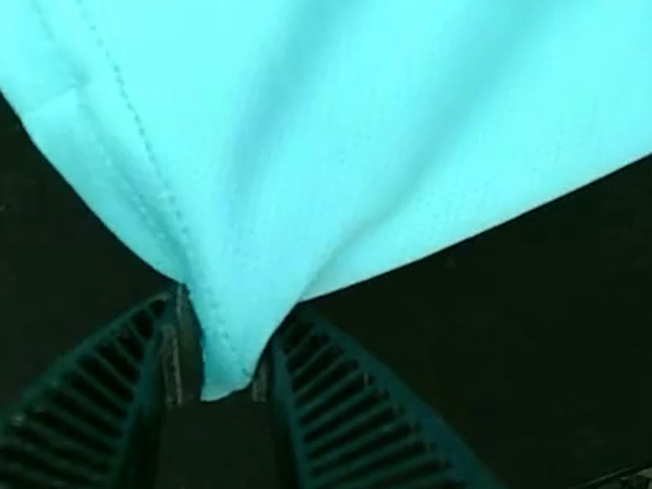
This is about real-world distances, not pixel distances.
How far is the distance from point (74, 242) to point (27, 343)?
0.038 m

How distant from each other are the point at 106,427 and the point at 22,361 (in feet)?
0.423

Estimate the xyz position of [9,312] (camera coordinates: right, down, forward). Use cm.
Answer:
(-8.7, 1.9, 20.1)

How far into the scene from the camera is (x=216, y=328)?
0.134 metres

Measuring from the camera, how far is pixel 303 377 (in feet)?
0.370

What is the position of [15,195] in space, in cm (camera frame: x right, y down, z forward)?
(-7.7, -1.2, 18.2)

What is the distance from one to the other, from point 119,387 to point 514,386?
0.179m

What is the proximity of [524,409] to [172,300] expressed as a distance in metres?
0.170

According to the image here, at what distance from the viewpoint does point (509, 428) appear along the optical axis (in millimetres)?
269

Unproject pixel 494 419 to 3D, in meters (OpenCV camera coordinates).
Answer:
(0.057, 0.059, 0.266)

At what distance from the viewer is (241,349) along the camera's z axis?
5.22 inches

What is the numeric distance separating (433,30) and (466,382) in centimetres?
13.8

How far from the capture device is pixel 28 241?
0.622 ft

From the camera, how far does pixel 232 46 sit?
14.0cm

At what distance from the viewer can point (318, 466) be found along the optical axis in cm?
9.4

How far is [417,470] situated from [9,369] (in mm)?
158

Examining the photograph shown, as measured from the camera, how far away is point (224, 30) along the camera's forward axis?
139 mm

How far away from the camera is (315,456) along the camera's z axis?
9.6 cm
